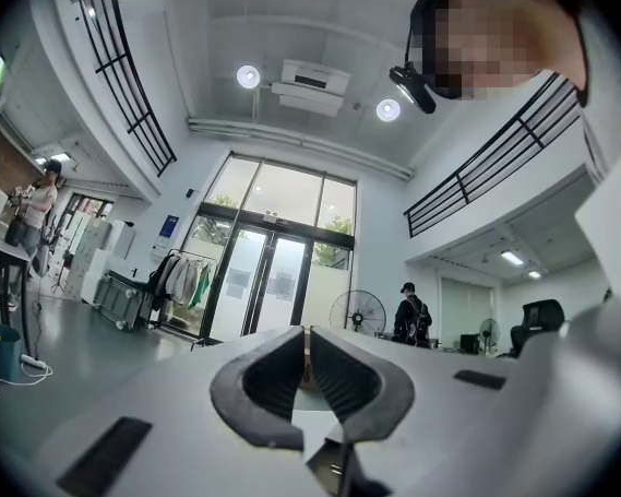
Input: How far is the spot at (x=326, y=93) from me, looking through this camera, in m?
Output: ~2.708 metres
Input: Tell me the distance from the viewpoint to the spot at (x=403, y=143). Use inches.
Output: ~155.2 inches
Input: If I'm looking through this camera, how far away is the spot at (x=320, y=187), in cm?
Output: ~396.4 centimetres
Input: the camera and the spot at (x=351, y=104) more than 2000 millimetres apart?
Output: yes
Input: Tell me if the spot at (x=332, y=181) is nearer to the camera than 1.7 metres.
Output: no
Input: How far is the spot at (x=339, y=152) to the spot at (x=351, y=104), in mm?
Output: ~1374 millimetres
